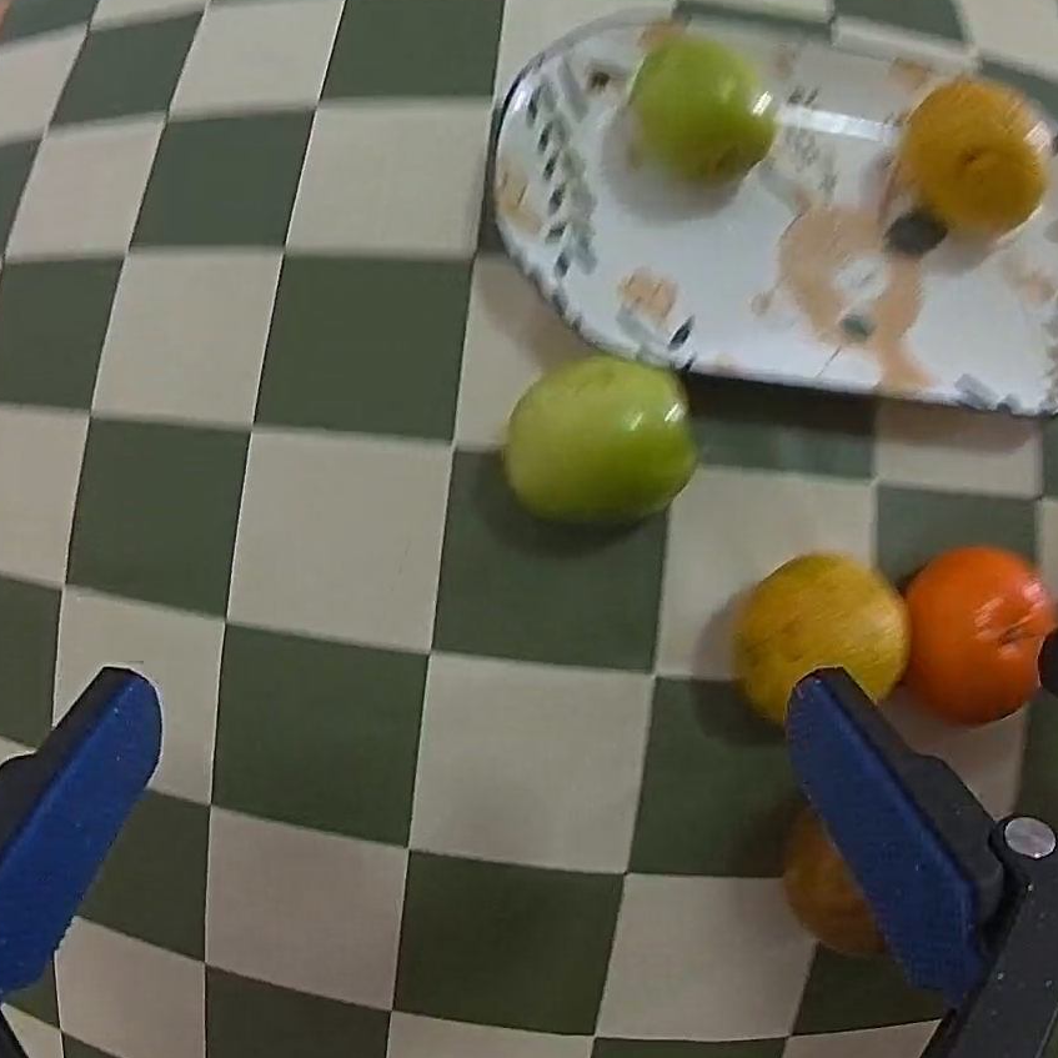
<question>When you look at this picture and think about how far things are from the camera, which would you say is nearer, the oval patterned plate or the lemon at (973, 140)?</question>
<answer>the lemon</answer>
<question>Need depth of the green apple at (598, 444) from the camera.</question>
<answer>22.5 centimetres</answer>
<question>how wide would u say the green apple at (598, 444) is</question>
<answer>5.8 centimetres</answer>
